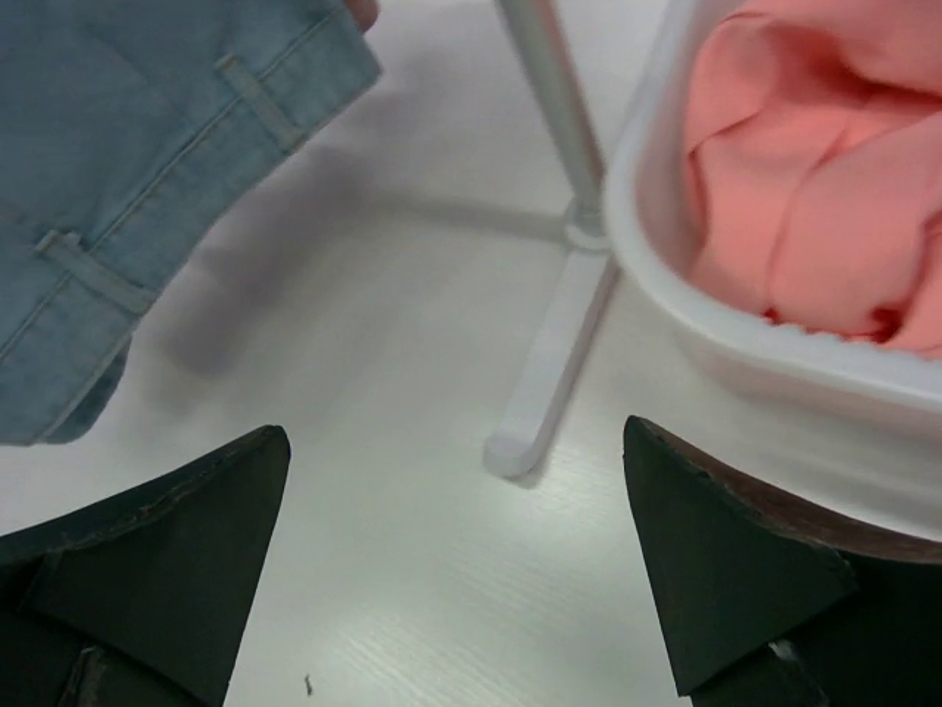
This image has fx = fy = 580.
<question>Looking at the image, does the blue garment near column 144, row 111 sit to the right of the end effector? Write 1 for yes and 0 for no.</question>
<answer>0</answer>
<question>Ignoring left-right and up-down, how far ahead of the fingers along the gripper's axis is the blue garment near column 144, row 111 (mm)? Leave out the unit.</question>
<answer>212</answer>
